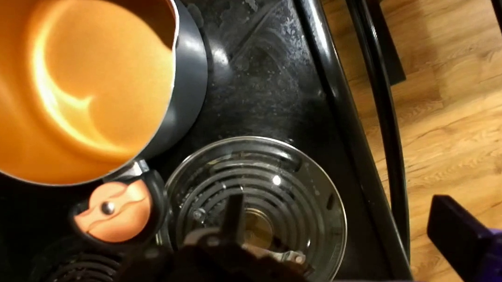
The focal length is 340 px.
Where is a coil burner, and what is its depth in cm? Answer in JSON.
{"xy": [253, 166], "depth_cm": 42.0}
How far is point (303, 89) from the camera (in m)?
0.406
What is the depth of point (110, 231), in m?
0.289
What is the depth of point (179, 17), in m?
0.300
